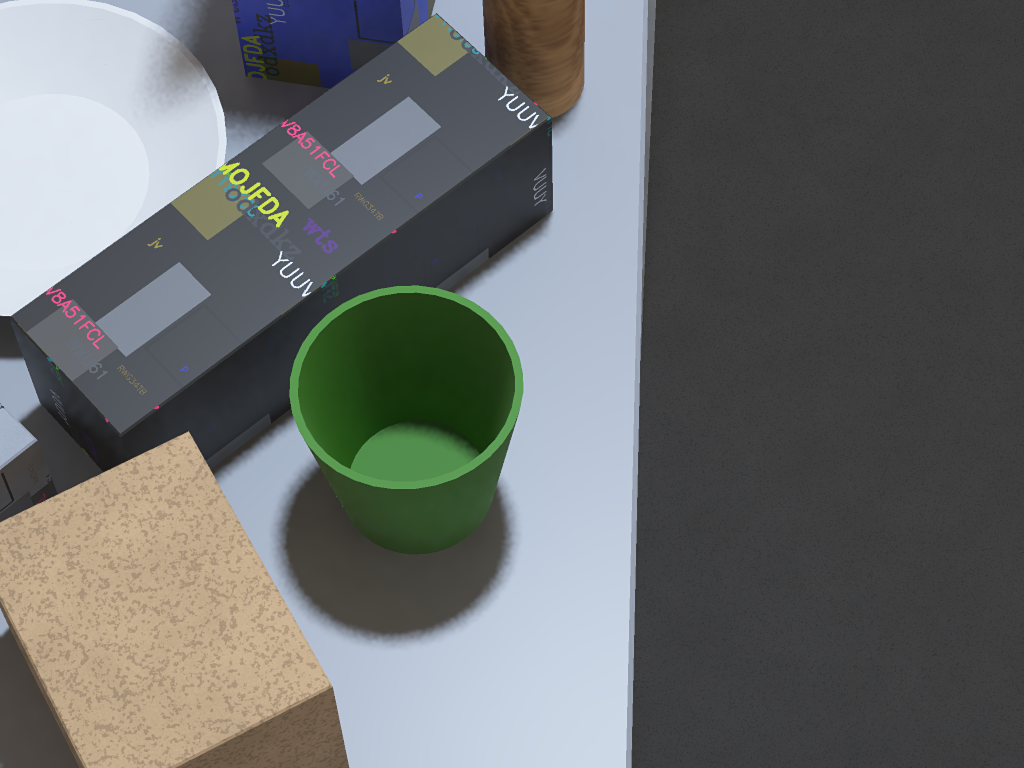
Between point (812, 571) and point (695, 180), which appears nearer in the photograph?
point (812, 571)

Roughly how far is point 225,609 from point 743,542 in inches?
44.78

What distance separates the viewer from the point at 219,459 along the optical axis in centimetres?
100.1

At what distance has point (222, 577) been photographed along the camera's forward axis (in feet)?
2.939

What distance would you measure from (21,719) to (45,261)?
0.194 meters

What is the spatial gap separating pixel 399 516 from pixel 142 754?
0.133m

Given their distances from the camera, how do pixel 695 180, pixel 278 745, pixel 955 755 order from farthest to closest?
pixel 695 180
pixel 955 755
pixel 278 745

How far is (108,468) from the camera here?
989 mm

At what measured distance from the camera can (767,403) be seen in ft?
6.733

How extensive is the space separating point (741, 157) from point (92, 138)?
1.154 meters

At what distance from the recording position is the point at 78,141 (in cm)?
107.4

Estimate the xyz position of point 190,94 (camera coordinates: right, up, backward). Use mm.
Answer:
(-130, 117, -1064)

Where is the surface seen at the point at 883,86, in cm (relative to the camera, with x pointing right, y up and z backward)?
(31.1, 24.9, -220.0)

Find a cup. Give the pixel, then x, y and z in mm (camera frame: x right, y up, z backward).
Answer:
[409,412], at (-39, -11, -1002)

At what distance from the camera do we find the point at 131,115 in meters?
1.078

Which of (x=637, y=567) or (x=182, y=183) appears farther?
(x=637, y=567)

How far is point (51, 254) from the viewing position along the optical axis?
1.047 meters

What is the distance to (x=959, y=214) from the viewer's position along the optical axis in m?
2.135
